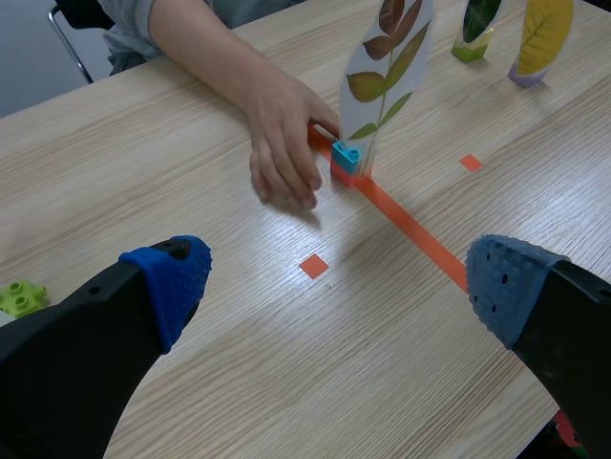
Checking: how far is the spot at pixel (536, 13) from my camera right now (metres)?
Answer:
0.430 metres
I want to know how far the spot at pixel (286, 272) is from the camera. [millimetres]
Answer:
343 millimetres
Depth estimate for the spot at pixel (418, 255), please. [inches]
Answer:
13.9 inches
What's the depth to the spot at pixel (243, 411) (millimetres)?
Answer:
284 millimetres
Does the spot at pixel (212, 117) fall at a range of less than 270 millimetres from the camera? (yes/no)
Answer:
no
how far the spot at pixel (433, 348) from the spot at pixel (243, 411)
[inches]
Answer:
6.3 inches
